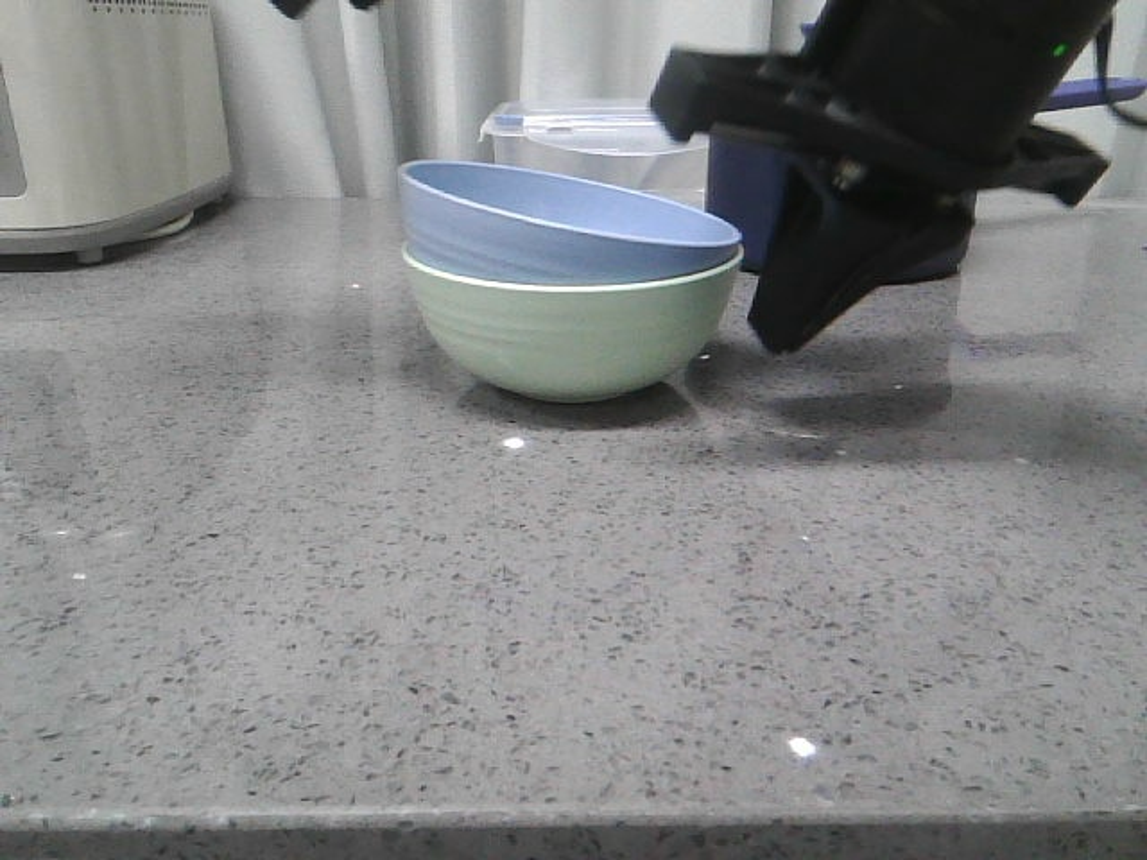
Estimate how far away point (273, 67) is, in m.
0.705
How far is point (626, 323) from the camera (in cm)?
29.8
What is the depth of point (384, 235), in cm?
77.2
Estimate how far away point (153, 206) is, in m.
0.562
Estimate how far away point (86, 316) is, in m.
0.524
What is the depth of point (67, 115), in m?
0.491
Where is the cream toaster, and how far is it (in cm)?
(113, 129), 51.7 cm
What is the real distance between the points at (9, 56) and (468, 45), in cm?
36.0
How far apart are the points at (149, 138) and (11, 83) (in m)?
0.087
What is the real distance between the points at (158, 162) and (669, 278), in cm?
42.0
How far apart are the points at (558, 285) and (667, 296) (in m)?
0.038
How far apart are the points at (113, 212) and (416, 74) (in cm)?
35.5
